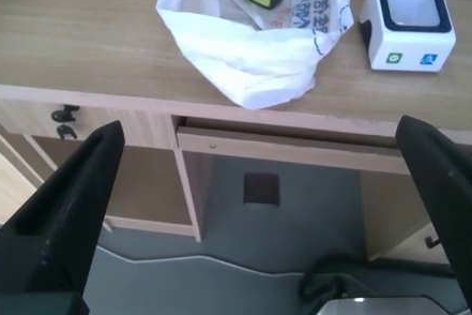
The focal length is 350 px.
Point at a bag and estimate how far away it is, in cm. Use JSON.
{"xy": [255, 48], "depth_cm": 39.4}
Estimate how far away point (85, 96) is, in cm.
44.4
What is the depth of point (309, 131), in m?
0.523
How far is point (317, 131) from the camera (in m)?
0.522
